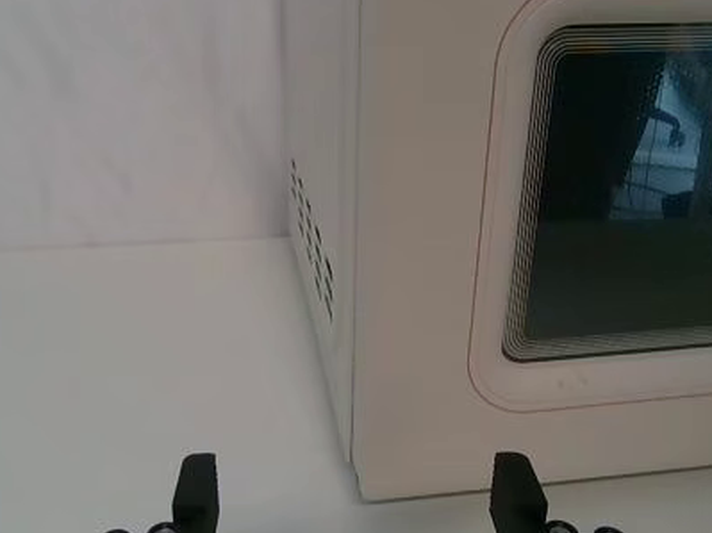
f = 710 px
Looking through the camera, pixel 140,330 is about 43.1 cm away.
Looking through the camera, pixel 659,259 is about 26.7 cm away.
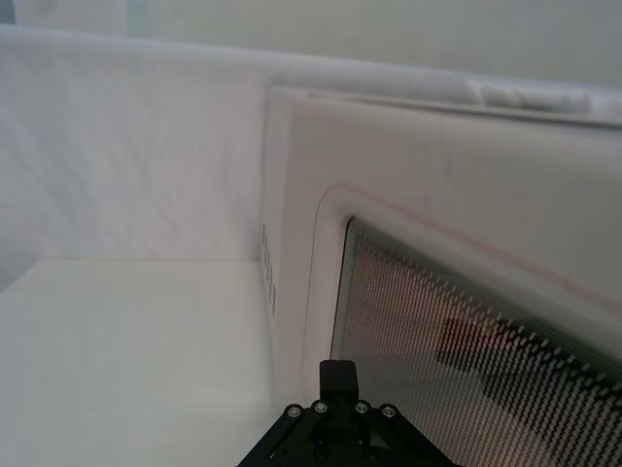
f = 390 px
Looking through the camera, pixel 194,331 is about 41.8 cm away.
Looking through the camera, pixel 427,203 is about 15.2 cm away.
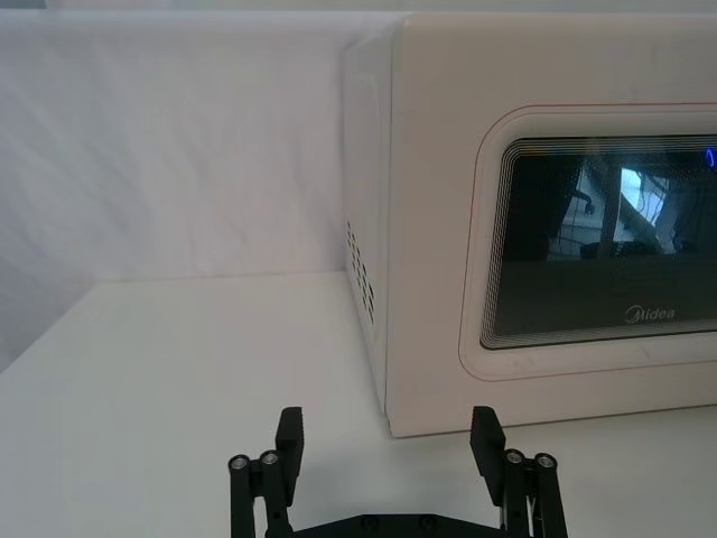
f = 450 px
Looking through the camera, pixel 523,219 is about 23.6 cm away.
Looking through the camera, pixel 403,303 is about 24.3 cm away.
